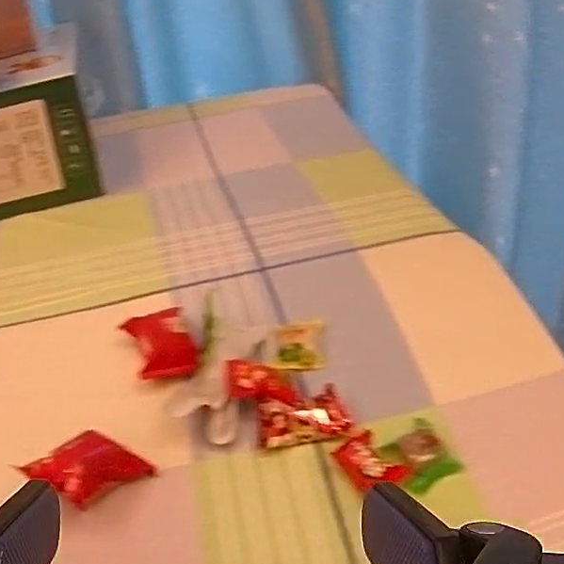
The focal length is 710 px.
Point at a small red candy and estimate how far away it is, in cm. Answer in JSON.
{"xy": [89, 466], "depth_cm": 37.1}
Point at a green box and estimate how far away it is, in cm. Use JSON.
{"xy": [6, 148], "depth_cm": 63.1}
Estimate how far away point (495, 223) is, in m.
0.969
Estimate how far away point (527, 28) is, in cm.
78.2
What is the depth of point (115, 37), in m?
0.837
